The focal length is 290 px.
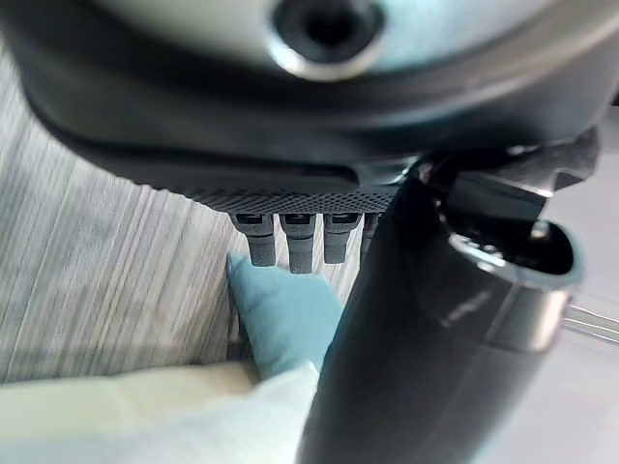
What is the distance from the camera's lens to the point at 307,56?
4.6 centimetres

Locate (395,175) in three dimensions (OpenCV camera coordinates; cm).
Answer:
(1.6, -1.6, 6.7)

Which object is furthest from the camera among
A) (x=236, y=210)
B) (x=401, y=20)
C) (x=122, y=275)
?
(x=122, y=275)

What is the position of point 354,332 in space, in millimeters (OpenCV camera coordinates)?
(8, 22, 73)

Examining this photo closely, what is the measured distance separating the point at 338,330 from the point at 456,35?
7.2cm

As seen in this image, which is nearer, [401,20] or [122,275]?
[401,20]

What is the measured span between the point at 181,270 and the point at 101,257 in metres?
0.11

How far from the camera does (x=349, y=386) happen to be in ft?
0.25

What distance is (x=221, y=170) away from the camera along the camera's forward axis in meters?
0.07

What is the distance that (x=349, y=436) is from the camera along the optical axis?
0.08 m

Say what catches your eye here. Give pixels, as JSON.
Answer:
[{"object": "blue cushion", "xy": [284, 313]}]

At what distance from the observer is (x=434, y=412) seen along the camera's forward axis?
0.06 metres

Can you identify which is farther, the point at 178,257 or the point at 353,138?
the point at 178,257

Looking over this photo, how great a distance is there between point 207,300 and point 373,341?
0.54 metres

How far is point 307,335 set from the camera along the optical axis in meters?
0.53

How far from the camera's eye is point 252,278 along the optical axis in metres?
0.56

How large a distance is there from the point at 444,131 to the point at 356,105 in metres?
0.01

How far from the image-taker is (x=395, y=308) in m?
0.06
